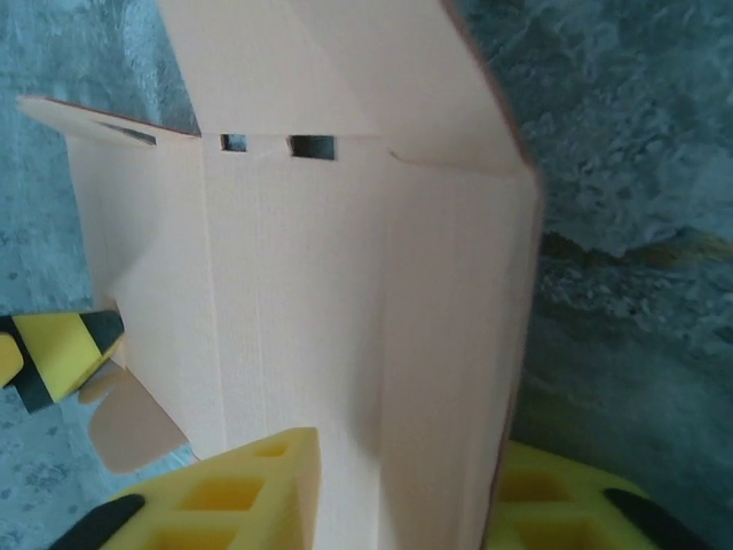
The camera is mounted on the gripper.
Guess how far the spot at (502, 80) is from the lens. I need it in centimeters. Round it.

7 cm.

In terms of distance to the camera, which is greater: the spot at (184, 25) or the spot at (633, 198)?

The spot at (184, 25).

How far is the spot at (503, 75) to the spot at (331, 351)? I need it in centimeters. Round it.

7 cm.

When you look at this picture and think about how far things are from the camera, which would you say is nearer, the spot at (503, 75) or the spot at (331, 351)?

The spot at (503, 75).

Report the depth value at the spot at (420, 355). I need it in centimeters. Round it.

8 cm.

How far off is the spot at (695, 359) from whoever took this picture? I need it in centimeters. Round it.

6 cm.

